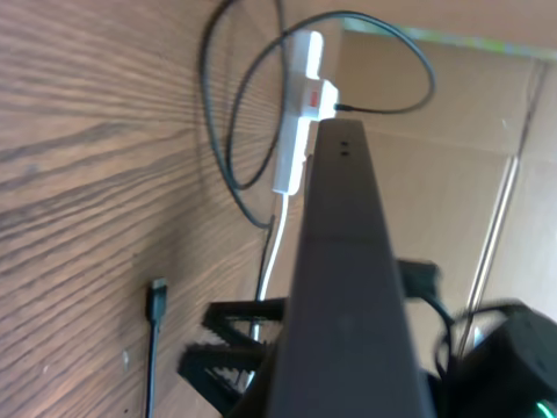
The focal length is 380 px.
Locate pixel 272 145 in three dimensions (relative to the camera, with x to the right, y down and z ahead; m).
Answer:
(-0.006, -0.076, 0.455)

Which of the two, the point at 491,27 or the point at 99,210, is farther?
the point at 491,27

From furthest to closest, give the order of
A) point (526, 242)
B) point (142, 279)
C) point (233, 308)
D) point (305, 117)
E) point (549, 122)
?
point (526, 242) > point (549, 122) > point (305, 117) > point (233, 308) > point (142, 279)

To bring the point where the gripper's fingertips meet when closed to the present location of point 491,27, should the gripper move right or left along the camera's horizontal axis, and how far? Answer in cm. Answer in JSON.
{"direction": "right", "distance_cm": 41.5}

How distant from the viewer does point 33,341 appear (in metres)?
0.161

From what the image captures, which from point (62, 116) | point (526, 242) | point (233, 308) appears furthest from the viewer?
point (526, 242)

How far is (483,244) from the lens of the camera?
33.92 inches

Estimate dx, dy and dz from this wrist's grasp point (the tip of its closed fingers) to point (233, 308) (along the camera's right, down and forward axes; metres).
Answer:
(-0.037, 0.035, 0.170)

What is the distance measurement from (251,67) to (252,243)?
208 millimetres

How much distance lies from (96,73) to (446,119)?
836 millimetres

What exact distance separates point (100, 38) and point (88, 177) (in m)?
0.059

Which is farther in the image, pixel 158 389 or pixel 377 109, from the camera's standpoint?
pixel 377 109

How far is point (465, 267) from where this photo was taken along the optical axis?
0.880 metres

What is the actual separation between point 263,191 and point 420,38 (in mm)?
616

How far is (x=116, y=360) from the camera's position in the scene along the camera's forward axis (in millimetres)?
224

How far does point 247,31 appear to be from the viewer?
31.5cm

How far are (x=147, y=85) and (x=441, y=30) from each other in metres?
0.773

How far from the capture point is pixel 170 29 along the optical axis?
21.0cm

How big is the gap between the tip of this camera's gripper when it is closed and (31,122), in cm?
12.3

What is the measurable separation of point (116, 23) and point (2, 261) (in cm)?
10.8

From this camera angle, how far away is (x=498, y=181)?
83.3cm

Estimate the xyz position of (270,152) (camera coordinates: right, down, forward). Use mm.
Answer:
(-8, -67, 454)

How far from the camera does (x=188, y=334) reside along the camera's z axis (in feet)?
1.055

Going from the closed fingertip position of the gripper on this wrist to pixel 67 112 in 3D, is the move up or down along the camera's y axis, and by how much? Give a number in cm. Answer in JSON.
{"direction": "up", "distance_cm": 7.2}

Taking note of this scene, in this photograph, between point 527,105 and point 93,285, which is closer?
point 93,285

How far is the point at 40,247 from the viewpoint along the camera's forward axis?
0.155 meters

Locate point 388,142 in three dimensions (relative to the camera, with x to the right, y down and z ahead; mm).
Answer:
(263, -159, 883)
